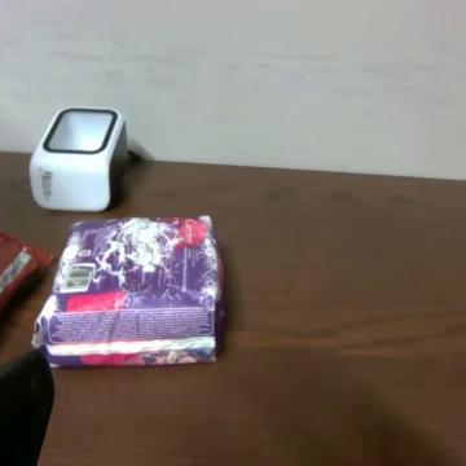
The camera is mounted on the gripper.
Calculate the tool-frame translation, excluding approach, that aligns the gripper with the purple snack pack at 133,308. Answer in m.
The in-plane displacement from the gripper axis to the purple snack pack at 133,308 amounts to 0.08m left and 0.09m down.
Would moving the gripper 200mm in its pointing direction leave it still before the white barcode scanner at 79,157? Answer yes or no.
yes
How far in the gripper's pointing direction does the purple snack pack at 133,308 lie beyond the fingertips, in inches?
About 6in, forward only.
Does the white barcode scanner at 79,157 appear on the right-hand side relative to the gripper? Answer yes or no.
no
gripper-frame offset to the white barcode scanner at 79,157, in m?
The gripper should go 0.19m left, 0.04m down and 0.37m forward.
